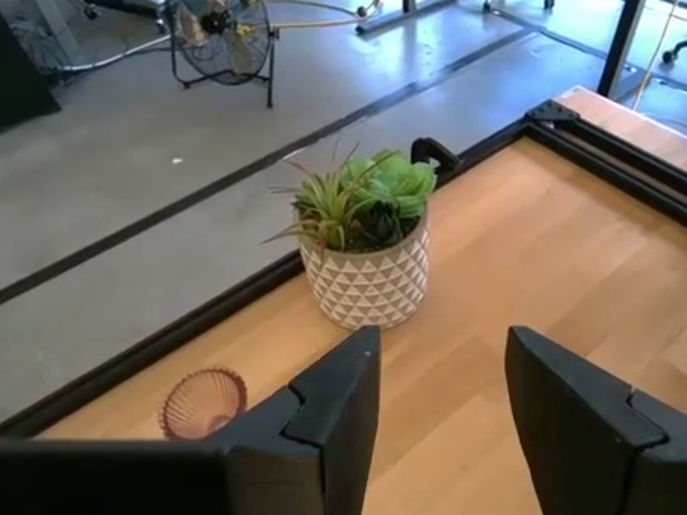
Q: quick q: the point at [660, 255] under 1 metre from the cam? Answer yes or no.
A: yes
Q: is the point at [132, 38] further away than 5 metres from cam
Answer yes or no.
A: no
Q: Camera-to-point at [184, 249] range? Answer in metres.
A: 1.89 metres
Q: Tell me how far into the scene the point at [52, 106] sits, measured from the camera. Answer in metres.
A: 2.64 metres
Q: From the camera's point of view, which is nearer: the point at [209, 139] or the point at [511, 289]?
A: the point at [511, 289]
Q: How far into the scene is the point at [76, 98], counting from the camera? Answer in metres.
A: 2.70 metres
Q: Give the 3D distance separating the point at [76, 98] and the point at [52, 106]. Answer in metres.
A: 0.12 metres
